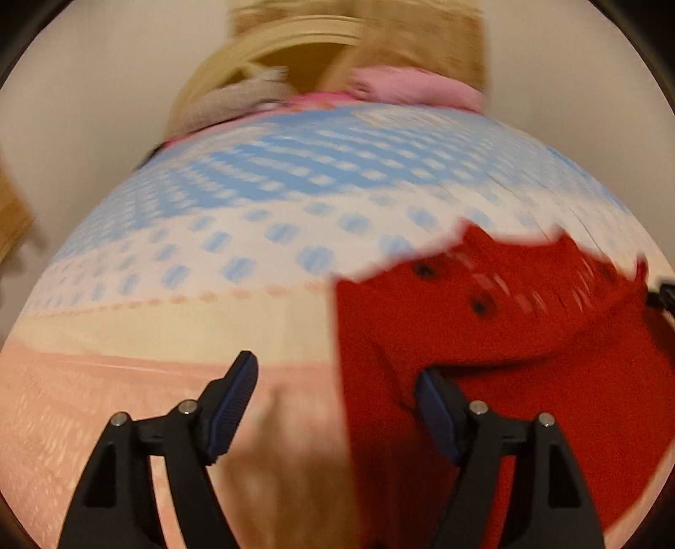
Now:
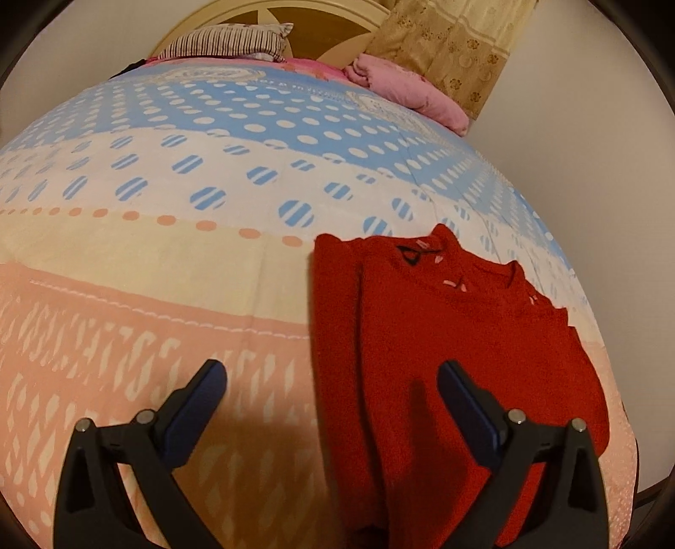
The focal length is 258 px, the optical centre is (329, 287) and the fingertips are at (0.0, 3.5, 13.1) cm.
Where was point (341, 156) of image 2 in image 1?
[356, 184]
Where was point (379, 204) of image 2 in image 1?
[399, 221]
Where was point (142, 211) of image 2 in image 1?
[187, 294]
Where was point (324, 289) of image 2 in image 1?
[344, 332]
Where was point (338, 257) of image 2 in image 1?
[354, 299]
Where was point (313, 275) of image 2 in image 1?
[336, 316]
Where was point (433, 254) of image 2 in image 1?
[458, 258]
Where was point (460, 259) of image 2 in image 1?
[491, 253]
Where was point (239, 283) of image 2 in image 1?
[273, 337]
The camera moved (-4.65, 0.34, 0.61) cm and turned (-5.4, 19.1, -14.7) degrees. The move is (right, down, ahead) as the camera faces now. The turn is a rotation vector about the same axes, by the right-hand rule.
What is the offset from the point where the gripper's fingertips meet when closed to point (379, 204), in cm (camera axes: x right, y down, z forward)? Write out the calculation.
In image 1: (399, 221)
Lens distortion: small
With the camera's turn undone = (399, 221) rotated by (5.4, -19.1, 14.7) degrees = (330, 207)
Disparity in x = 330 − 379 = -49 px
Pixels from centre = 330 − 329 = 1 px
Depth = (focal length × move right − pixels from centre × move ahead) ÷ disparity = (258 × (-4.65) − 1 × 0.61) ÷ (-49) = (-1199.7 − 0.61) ÷ (-49) = -1200.31 ÷ (-49) = 24.5 cm
Right of the camera ≈ 5.0 cm
Down from the camera ≈ -8.3 cm
From the fingertips = (right, down, depth) − fingertips = (5.0, -8.3, 24.5) − (0.0, 3.5, 13.1) = (5.0, -11.8, 11.4) cm
Between the fingers? no
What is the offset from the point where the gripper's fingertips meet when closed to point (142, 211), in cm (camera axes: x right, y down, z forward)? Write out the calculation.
In image 1: (187, 294)
Lens distortion: too large to triangulate
Estimated depth ≈ 14.9 cm
Right of the camera ≈ -13.9 cm
Down from the camera ≈ -5.7 cm
From the fingertips = (right, down, depth) − fingertips = (-13.9, -5.7, 14.9) − (0.0, 3.5, 13.1) = (-13.9, -9.2, 1.8) cm
Between the fingers? no
